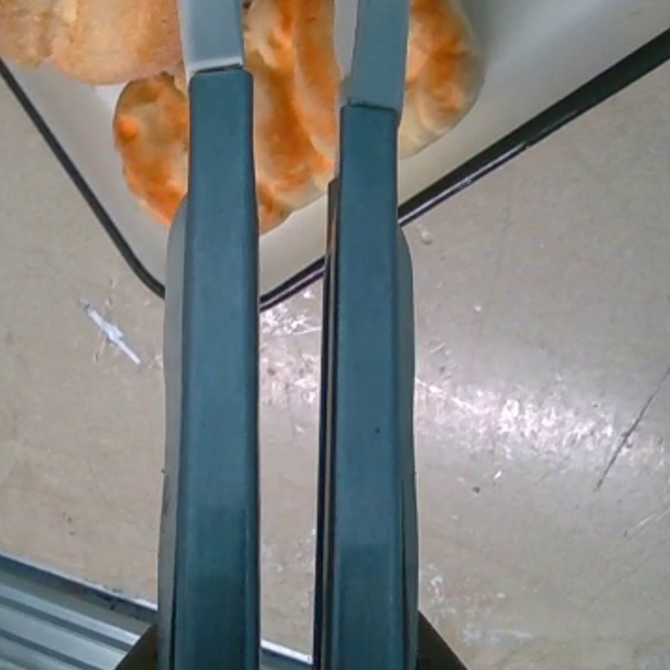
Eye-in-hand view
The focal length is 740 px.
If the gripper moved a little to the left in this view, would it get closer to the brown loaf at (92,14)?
Yes
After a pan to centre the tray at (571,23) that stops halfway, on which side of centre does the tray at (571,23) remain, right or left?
Right
